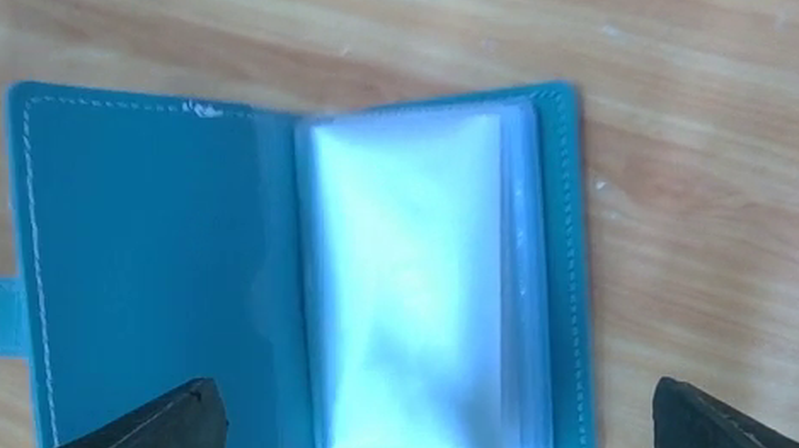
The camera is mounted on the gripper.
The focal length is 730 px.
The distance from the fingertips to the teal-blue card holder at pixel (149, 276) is 7.0 cm.
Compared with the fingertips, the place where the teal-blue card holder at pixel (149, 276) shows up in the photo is higher.
